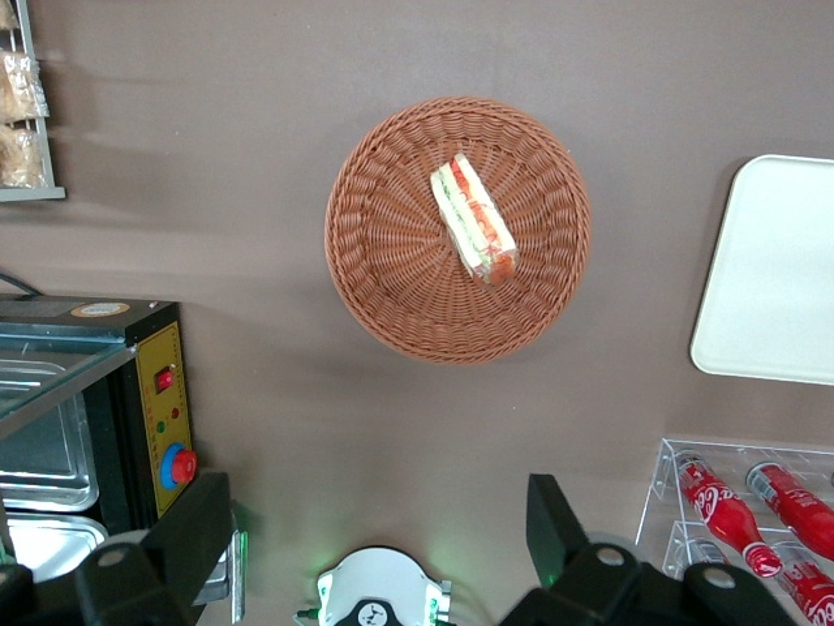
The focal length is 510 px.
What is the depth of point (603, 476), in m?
0.699
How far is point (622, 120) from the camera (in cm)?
56.7
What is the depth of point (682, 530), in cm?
67.6
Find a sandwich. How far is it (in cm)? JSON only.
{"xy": [473, 219], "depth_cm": 50.8}
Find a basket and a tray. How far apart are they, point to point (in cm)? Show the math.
Basket: pixel (378, 261), depth ≈ 61.3 cm
Tray: pixel (776, 274), depth ≈ 60.5 cm
Offset across the image ≈ 48.0 cm
Depth offset = 61.3 - 60.5 = 0.8 cm
Distance = √(offset across the image² + depth offset²) = √(48.0² + 0.8²) = 48.0 cm
